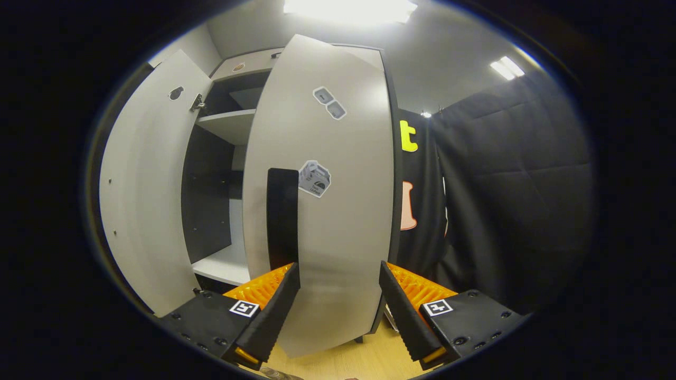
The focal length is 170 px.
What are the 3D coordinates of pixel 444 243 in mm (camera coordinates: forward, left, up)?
(866, -680, -357)

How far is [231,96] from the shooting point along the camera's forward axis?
1.382 feet

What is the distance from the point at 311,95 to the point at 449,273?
114.8 centimetres

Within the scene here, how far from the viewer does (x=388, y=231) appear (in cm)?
29.4

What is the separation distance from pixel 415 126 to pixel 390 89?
0.879 metres

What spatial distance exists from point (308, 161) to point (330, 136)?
2.42 inches

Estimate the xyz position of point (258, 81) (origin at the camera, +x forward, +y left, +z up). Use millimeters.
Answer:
(376, 255, 412)

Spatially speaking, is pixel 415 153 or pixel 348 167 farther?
pixel 415 153

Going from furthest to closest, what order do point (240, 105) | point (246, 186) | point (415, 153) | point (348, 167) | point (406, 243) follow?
point (415, 153) → point (406, 243) → point (240, 105) → point (348, 167) → point (246, 186)

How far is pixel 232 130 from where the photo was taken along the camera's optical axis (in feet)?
1.396

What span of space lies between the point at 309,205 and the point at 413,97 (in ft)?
4.491

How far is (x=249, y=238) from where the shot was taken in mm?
237

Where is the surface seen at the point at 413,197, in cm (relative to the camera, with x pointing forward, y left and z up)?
(89.6, -43.3, -2.1)

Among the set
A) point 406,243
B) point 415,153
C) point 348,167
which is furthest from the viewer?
point 415,153

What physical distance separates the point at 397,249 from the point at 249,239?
0.272m

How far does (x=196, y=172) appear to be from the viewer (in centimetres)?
35.0

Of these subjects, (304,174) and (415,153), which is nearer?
(304,174)

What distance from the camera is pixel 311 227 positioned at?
0.265 meters

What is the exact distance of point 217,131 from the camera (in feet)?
1.323

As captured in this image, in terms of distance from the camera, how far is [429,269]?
2.751 ft

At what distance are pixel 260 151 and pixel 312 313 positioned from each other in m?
0.374

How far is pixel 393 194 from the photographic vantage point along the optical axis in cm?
29.4

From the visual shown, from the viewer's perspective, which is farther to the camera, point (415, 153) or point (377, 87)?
point (415, 153)
